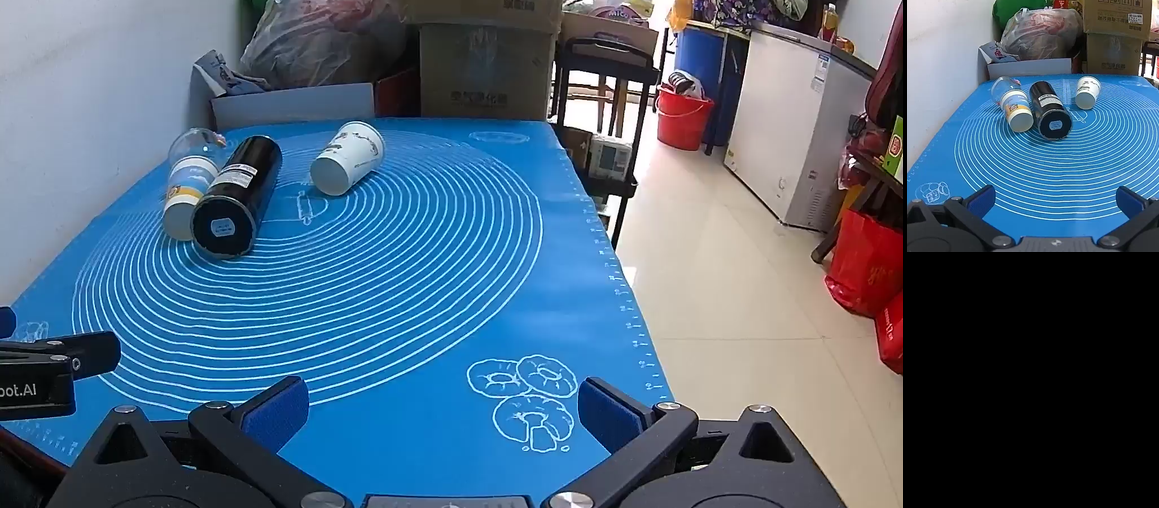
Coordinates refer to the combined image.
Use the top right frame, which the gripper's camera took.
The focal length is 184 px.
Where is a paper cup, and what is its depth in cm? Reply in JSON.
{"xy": [1087, 93], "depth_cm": 43.6}
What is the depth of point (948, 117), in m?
0.501
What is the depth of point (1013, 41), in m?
0.711
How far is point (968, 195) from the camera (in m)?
0.265
